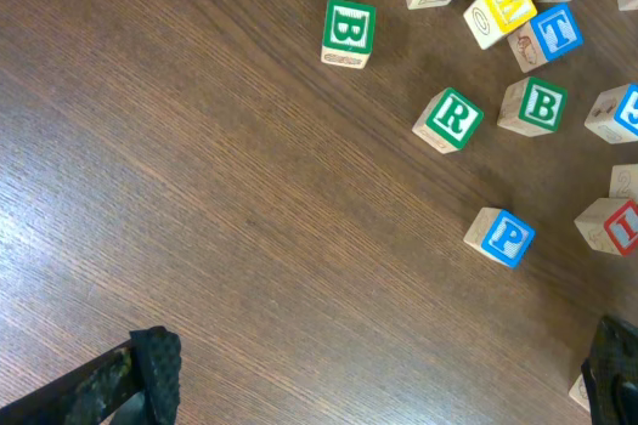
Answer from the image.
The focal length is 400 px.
How far forward of the tool tip is the wooden block at (614, 228), along the tool axis? A rough figure will do. Reply in plain English. I'd say 7 in.
How far must I push the gripper forward so the fingertips line up with the yellow block at (520, 7)? A rough figure will do. Reply in plain English. I'd say 9 in.
distance left right from fingers to the wooden block at (614, 228)? A rough figure will do. Reply in plain English. My estimate is 7 in right.
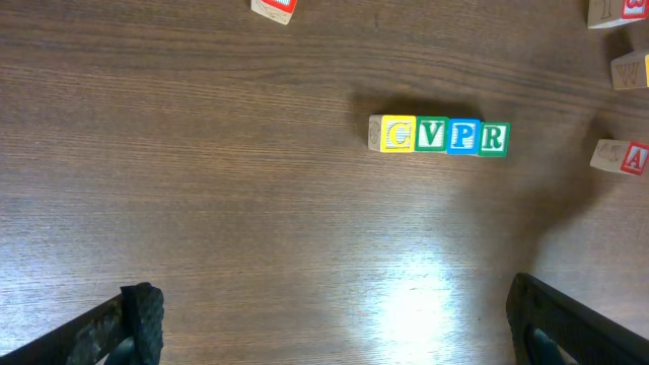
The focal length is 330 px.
How far forward of the tool tip is the yellow block at (398, 125), along the tool axis? A rough figure will do. Reply in plain English. I'd say 7 in.
How far must I push the gripper forward so the fingertips line up with the wooden block at (630, 66)? A rough figure will do. Reply in plain English. I'd say 11 in.
distance left right from fingers to the wooden block at (630, 66)? A rough figure will do. Reply in plain English. My estimate is 12 in right.
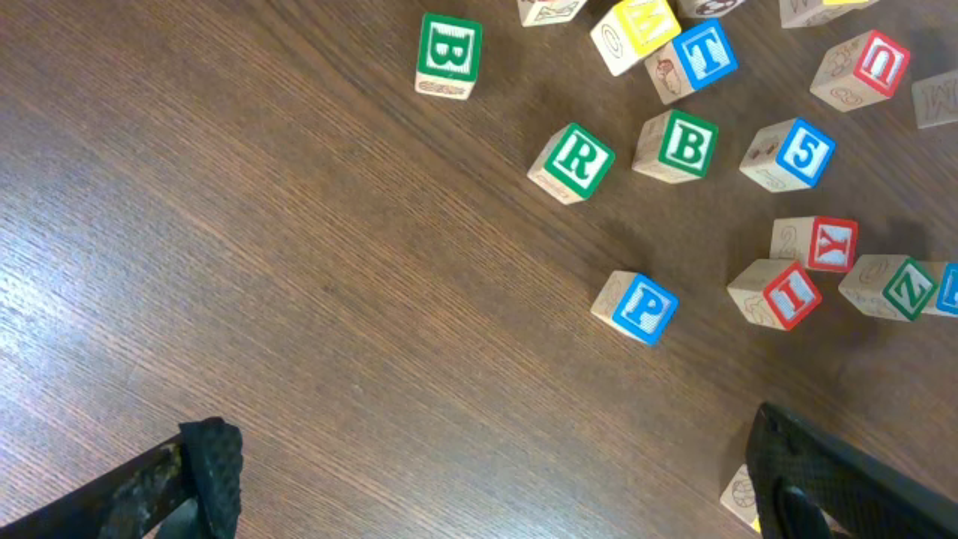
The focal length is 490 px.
How far forward of the tool tip is the green block at (580, 159), along the tool axis? A rough figure will do. Reply in plain English. I'd say 7 in.
How far must I push the gripper forward so the fingertips line up with the wooden block at (776, 297)? A rough figure will do. Reply in plain English. I'd say 7 in.
distance left right from fingers to the wooden block at (776, 297)? A rough figure will do. Reply in plain English. My estimate is 7 in right.
